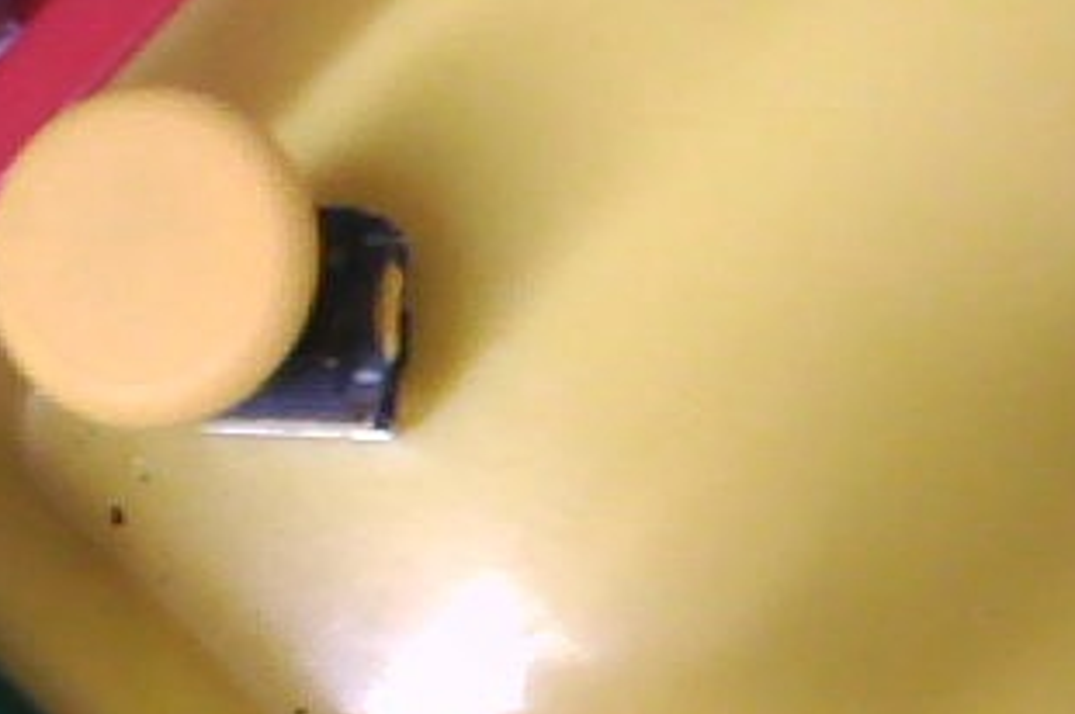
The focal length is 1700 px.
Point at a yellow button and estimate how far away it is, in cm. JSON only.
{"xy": [150, 227], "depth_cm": 19.2}
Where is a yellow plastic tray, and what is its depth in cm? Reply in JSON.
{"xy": [990, 452], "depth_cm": 25.5}
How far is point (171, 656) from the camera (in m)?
0.262
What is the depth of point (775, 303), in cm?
25.9
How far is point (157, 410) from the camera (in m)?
0.192
